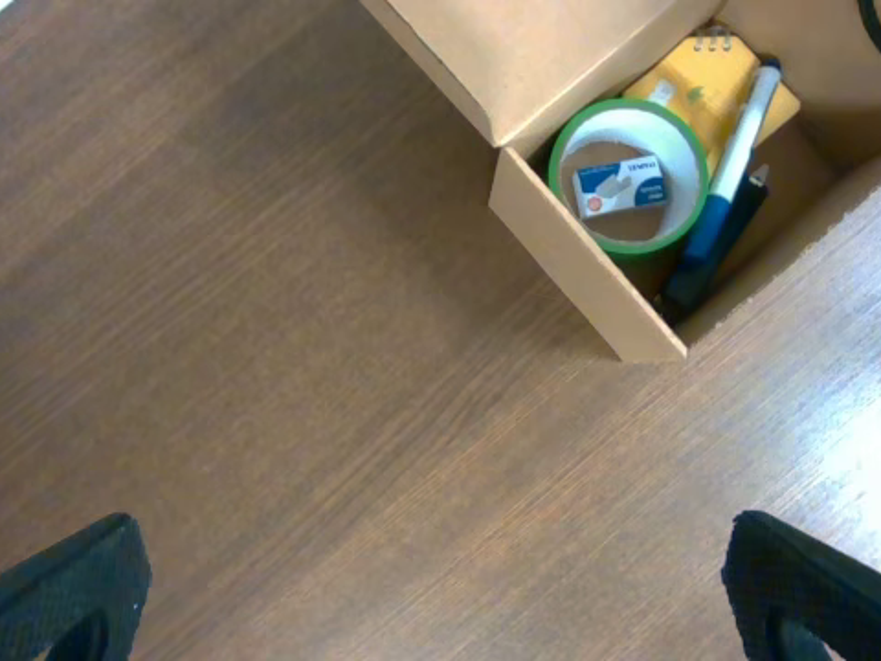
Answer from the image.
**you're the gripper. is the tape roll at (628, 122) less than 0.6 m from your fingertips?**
yes

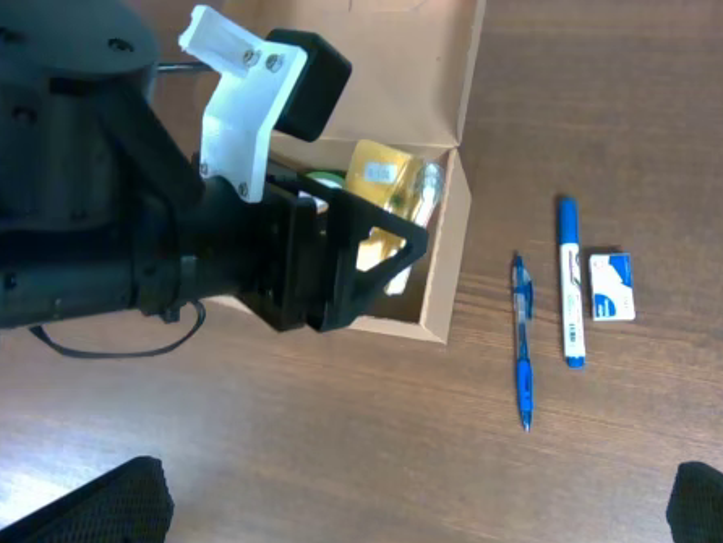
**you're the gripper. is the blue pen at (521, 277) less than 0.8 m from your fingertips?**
yes

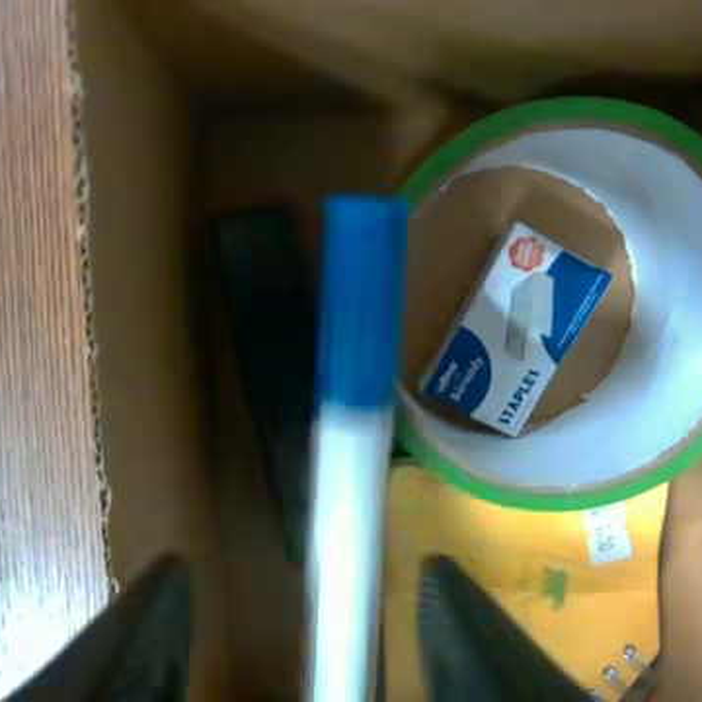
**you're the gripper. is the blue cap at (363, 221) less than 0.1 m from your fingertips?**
yes

